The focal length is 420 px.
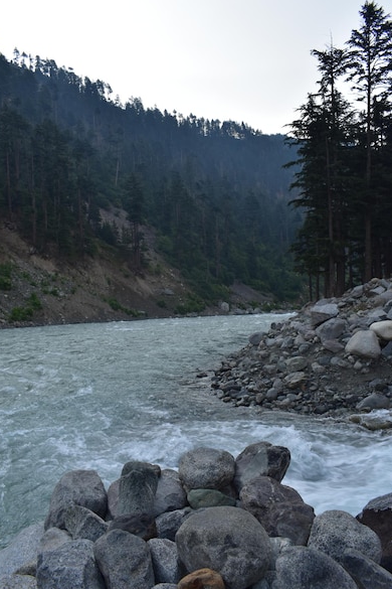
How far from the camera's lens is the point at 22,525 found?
6150 millimetres

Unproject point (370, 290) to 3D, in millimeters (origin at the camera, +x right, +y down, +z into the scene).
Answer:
(7452, -169, 17770)

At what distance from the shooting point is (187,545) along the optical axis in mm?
4230

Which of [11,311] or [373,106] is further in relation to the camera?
[11,311]

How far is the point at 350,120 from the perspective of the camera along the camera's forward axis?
26578 mm

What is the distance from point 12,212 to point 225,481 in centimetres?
5635

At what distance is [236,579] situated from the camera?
3.93 m

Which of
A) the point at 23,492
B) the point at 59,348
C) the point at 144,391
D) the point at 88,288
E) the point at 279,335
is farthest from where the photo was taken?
the point at 88,288

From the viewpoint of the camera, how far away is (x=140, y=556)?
4.21 metres

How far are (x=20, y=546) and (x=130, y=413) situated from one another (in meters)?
6.67

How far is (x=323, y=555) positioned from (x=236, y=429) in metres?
6.70

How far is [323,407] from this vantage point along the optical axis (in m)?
11.3

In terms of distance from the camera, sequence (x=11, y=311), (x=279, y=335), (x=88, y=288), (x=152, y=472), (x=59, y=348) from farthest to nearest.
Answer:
(x=88, y=288) > (x=11, y=311) > (x=59, y=348) > (x=279, y=335) > (x=152, y=472)

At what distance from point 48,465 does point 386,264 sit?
32279mm

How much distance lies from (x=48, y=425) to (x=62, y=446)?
1.65 meters

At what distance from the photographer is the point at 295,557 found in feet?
11.9

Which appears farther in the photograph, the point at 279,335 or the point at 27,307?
the point at 27,307

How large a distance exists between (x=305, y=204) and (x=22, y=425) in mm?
24140

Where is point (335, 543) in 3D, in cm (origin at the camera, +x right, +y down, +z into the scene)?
(137, 245, 410)

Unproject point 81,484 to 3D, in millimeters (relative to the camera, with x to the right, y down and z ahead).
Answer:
(-1604, 2672, 5864)

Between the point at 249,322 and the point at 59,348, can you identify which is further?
the point at 249,322

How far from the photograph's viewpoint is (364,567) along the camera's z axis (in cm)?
373

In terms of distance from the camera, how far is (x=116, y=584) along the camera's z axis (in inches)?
157
